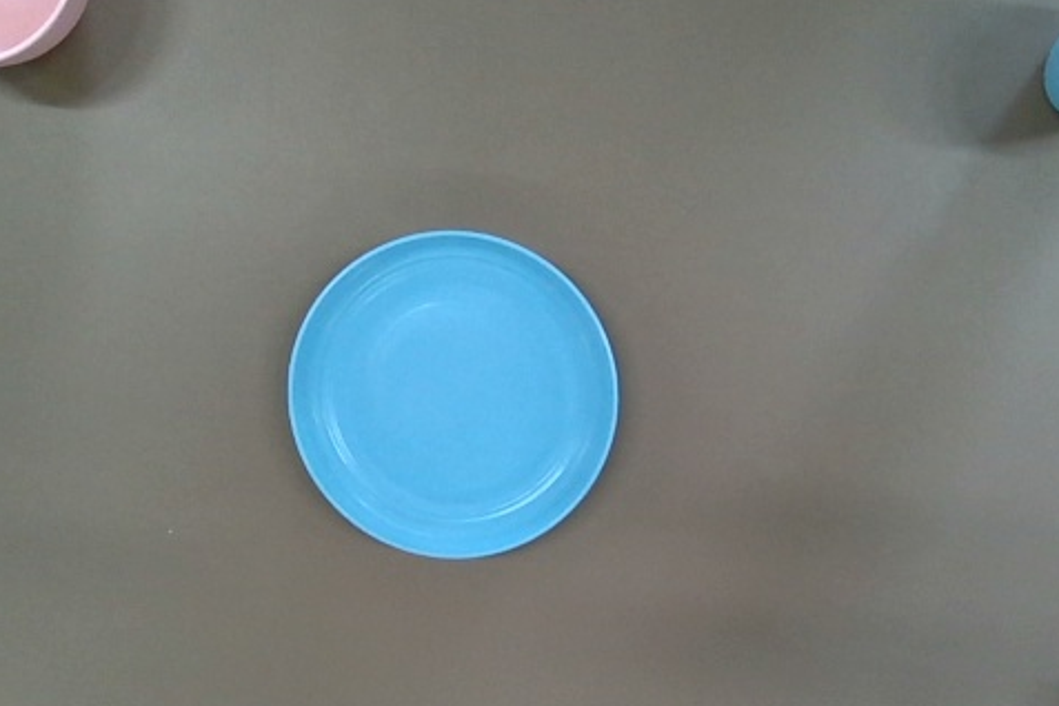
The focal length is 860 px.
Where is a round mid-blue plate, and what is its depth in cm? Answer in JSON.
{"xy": [454, 374], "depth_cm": 53.4}
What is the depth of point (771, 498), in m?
0.556
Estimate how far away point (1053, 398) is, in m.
0.541
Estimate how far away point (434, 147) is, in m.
0.509
